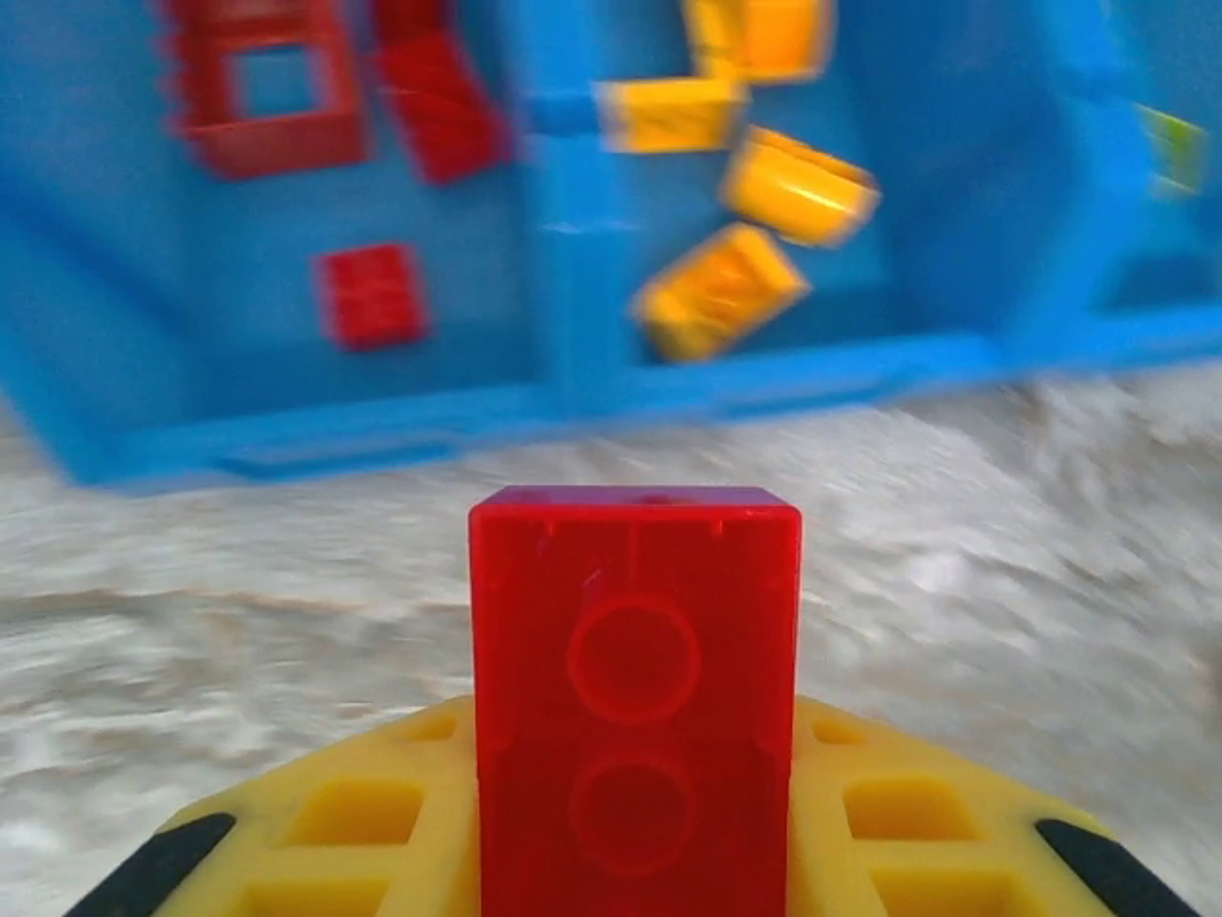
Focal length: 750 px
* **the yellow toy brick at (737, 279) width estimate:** 3.6 cm
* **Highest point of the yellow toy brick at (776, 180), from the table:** 3.8 cm
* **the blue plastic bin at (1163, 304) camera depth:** 32.6 cm
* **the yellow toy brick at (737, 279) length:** 6.1 cm
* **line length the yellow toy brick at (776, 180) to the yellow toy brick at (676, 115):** 4.6 cm
